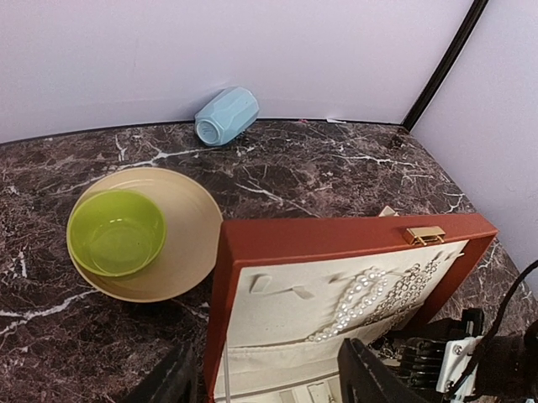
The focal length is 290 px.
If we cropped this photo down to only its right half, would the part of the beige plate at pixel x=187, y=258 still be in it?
No.

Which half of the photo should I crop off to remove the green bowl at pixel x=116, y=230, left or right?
Left.

